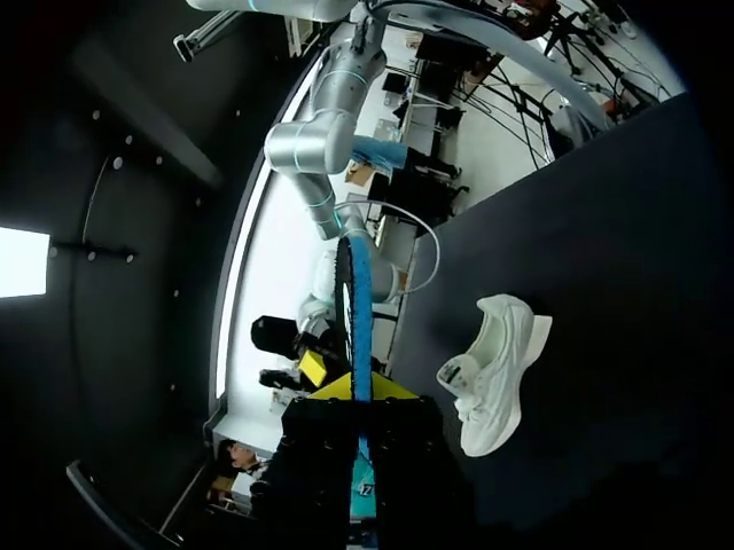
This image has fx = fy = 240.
(1) How far back from the lens is the shoe seen at (x=493, y=371), in m?
Solution: 0.29 meters
(2) How far back from the lens is the spot at (x=413, y=142), in m?
Solution: 3.41 meters
(3) How far back from the lens is the spot at (x=203, y=166), in m?
Solution: 2.08 meters
(4) How far back from the lens is the spot at (x=170, y=342), in m?
Solution: 2.54 meters
(5) How far back from the lens is the spot at (x=506, y=122), in m?
Solution: 1.57 meters
(6) How far back from the lens is the spot at (x=451, y=366), in m?
Solution: 0.34 meters
